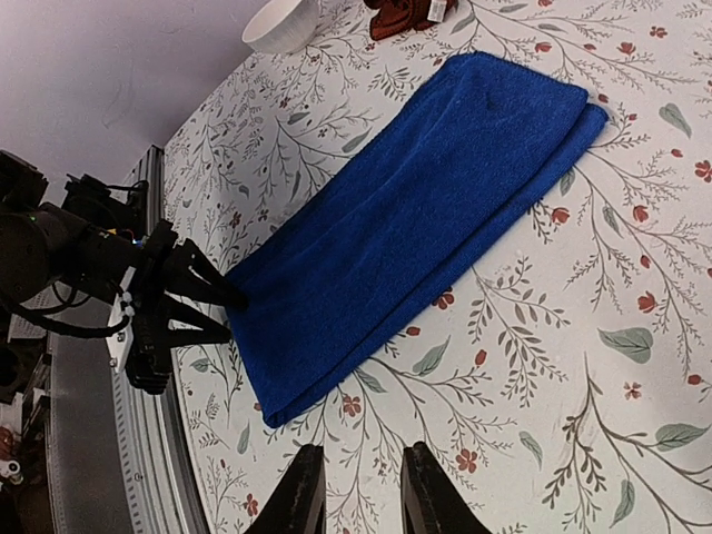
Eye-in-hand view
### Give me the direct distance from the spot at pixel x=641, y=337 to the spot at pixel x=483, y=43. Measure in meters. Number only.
0.282

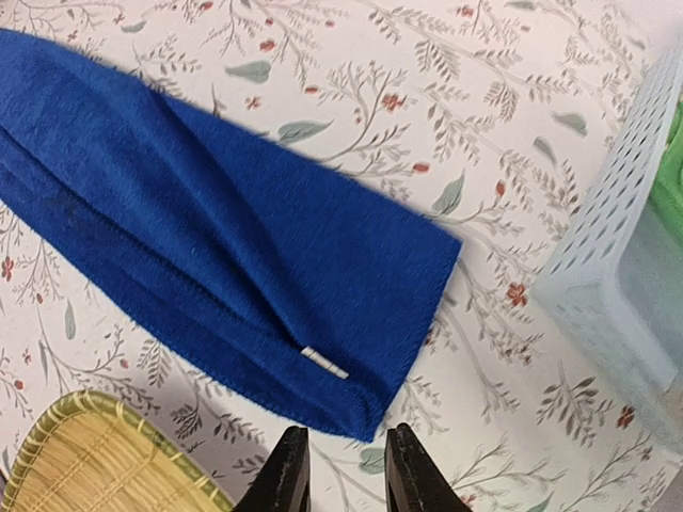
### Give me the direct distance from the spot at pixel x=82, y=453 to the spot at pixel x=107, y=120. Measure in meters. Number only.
0.222

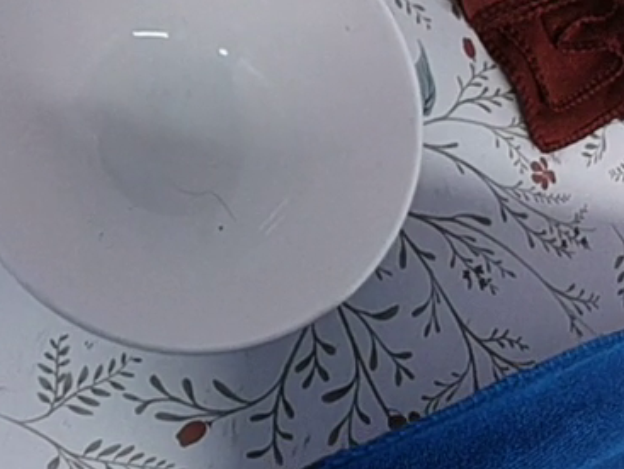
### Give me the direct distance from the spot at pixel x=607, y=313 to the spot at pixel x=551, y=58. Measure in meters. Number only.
0.121

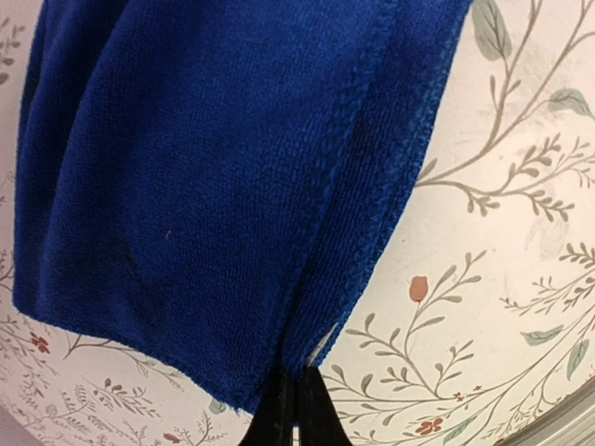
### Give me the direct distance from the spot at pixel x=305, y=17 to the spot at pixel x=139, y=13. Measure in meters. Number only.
0.051

